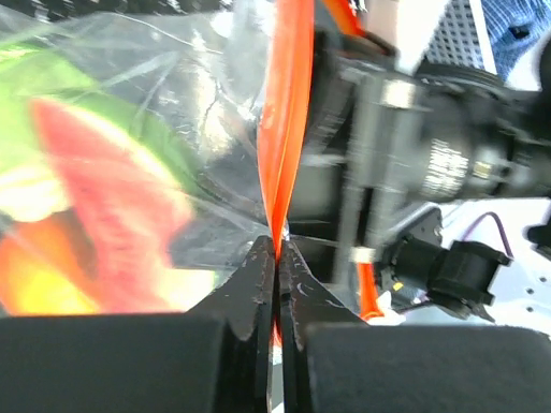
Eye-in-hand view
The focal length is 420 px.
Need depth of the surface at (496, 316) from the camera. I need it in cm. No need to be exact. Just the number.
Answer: 44
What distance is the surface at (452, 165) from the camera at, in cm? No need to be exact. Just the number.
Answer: 18
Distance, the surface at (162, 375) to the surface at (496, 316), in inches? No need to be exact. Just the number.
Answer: 19
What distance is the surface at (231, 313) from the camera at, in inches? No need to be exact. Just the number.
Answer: 3
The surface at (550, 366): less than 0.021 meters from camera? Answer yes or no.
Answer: no
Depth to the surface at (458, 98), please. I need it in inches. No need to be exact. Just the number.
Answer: 7
